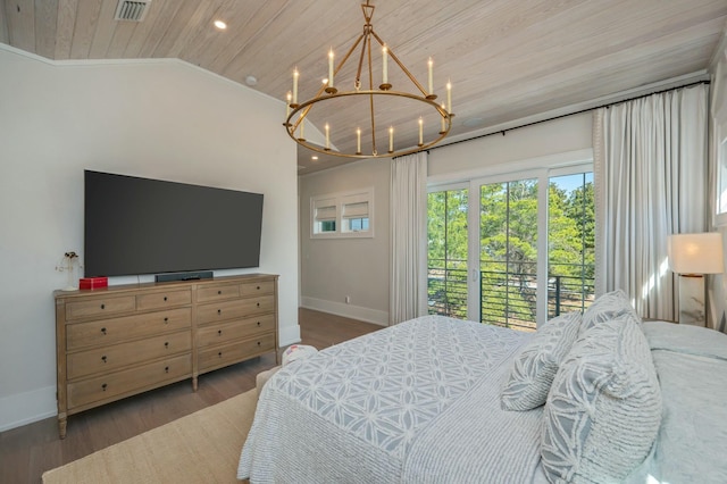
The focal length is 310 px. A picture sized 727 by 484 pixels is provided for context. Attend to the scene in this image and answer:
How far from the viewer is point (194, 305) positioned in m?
2.81

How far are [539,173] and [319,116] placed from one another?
9.12 ft

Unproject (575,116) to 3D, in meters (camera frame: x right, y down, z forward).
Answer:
(2.26, -1.34, 3.26)

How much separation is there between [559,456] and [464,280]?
11.3 feet

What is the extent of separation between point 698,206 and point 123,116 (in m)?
5.07

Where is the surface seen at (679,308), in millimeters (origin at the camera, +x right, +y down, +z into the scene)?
(2456, 516, 2373)

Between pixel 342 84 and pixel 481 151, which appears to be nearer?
pixel 342 84

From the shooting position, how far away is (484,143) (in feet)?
12.9

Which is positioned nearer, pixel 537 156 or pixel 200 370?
pixel 200 370

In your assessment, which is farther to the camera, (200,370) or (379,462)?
(200,370)

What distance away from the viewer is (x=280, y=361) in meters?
3.44

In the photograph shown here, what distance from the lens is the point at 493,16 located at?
2.21 metres

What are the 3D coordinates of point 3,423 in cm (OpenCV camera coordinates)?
(-259, 131, 221)

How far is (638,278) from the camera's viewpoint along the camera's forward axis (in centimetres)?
281

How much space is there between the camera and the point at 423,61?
2.75m

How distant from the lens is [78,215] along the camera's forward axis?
2545 mm

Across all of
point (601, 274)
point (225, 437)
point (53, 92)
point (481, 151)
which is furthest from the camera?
point (481, 151)

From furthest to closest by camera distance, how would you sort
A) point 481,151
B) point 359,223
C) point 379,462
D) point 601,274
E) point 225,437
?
point 359,223
point 481,151
point 601,274
point 225,437
point 379,462

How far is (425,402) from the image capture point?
4.18 feet

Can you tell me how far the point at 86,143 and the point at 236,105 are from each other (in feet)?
4.87

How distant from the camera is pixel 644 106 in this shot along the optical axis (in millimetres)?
2812

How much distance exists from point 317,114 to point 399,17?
191 cm

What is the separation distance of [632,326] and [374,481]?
1.29 m
